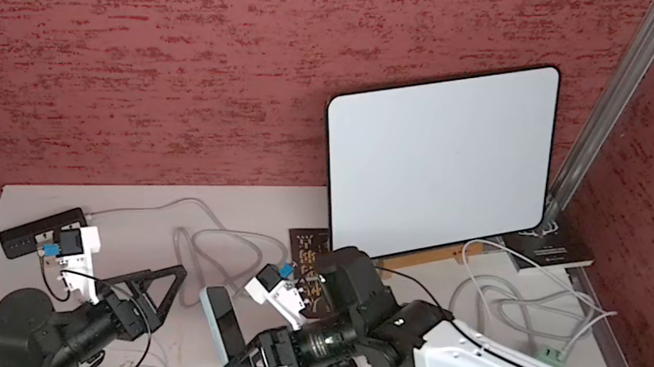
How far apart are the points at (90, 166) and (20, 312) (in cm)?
66.3
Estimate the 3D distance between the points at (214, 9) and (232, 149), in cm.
29.4
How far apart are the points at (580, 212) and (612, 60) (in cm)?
30.6
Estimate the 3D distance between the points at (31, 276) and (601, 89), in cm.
108.6
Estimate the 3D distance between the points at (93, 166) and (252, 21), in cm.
45.1
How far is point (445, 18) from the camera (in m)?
0.971
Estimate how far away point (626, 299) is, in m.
1.059
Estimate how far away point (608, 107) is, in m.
1.072
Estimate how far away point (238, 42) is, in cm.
100.5
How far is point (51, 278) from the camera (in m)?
0.687
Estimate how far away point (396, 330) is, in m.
0.631
